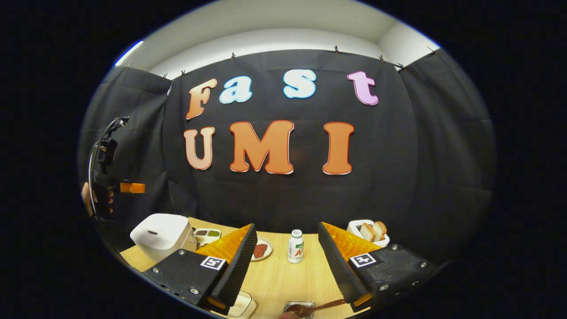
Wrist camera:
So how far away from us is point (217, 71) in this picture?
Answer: Looks like 71.4 centimetres.
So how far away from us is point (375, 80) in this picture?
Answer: Looks like 67.1 centimetres.
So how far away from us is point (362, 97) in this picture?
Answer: Looks like 69.7 centimetres.
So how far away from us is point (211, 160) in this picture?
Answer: Looks like 79.3 centimetres.
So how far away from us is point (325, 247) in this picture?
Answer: Looks like 10.8 centimetres.
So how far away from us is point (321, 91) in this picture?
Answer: Looks like 71.8 centimetres.
